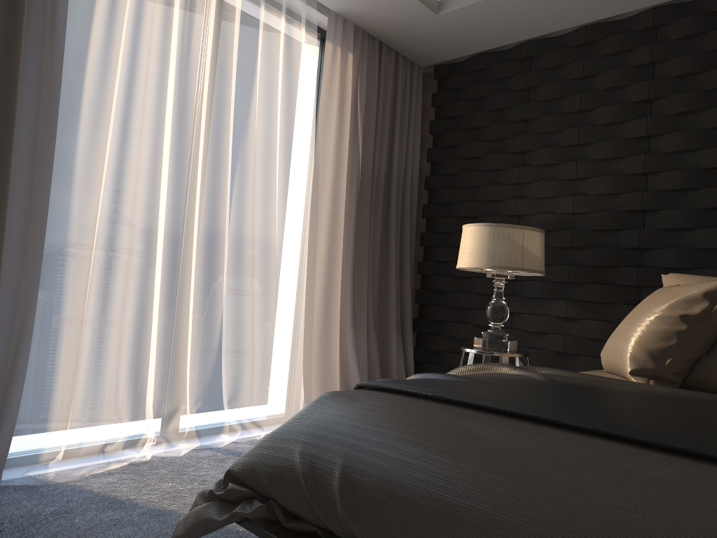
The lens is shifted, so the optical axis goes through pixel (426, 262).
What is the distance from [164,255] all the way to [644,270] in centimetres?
239

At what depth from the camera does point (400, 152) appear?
14.1 feet

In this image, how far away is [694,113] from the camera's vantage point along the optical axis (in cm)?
313

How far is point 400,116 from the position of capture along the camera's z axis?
4280mm

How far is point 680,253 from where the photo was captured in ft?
10.1

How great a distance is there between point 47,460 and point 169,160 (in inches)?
54.8

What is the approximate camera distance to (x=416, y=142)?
442 centimetres

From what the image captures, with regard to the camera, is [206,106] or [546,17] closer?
[206,106]

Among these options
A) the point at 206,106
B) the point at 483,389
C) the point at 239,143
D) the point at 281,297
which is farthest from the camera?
the point at 281,297

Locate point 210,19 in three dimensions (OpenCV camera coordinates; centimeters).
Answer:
(-104, -118, 298)

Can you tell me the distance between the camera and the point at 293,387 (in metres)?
3.60

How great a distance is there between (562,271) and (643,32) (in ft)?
4.51

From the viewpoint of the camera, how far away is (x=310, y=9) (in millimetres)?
3587

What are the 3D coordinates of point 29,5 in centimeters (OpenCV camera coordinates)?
(-150, -98, 233)

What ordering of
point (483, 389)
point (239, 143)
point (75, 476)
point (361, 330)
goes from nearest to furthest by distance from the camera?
point (483, 389)
point (75, 476)
point (239, 143)
point (361, 330)

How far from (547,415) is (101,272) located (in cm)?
215

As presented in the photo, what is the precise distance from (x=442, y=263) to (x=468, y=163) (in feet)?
2.27

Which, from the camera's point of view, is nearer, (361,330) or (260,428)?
(260,428)

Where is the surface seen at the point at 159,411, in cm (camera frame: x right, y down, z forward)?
(-125, 70, 290)

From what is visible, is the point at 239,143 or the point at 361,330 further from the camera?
the point at 361,330

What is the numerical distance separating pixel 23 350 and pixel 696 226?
117 inches

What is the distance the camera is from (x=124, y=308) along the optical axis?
2724mm

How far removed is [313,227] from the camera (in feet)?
11.9
